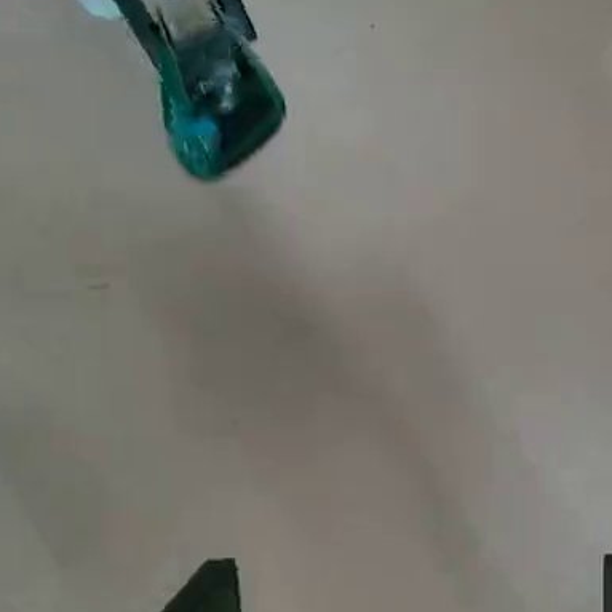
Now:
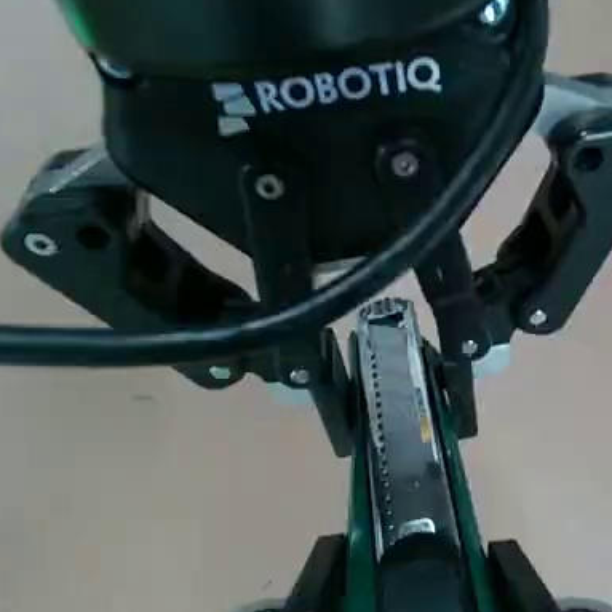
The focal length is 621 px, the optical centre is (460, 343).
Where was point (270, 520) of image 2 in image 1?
[225, 376]
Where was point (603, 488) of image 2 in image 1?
[520, 303]
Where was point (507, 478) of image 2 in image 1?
[431, 308]
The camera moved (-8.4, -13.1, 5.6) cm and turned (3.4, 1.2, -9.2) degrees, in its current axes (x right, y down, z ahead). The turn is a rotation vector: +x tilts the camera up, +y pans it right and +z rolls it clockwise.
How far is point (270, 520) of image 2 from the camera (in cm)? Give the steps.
Match in image 1: (225, 376)
Lens distortion: small
Corrected for the turn = (225, 376) rotated by (-3.4, -1.2, 9.2) degrees = (204, 374)
Disparity in y = 374 - 520 = -146 px
Pixels from centre = 374 - 343 = 31 px
Depth = (focal length * move down - pixels from centre * move ahead) / disparity = (621 * (-13.1) - 31 * 5.6) / (-146) = (-8135.1 - 173.6) / (-146) = -8308.7 / (-146) = 56.9 cm
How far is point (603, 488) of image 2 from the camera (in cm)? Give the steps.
Match in image 1: (520, 303)
Lens distortion: small
Corrected for the turn = (520, 303) rotated by (-3.4, -1.2, 9.2) degrees = (510, 349)
Disparity in y = 349 - 488 = -139 px
Pixels from centre = 349 - 343 = 6 px
Depth = (focal length * move down - pixels from centre * move ahead) / disparity = (621 * (-13.1) - 6 * 5.6) / (-139) = (-8135.1 - 33.6) / (-139) = -8168.7 / (-139) = 58.8 cm
